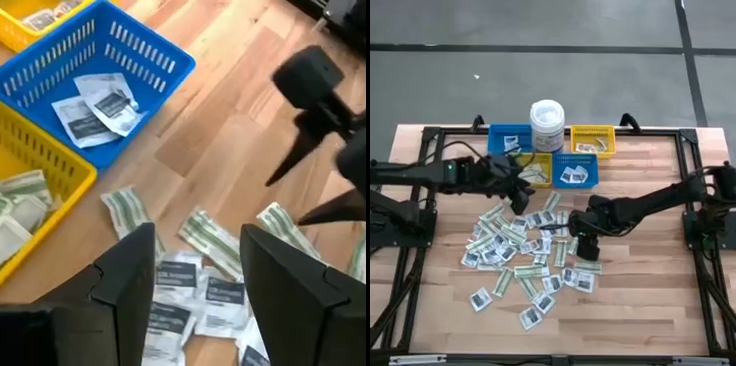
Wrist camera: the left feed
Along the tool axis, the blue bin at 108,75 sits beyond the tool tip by 0.26 meters.
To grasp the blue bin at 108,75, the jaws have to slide left.
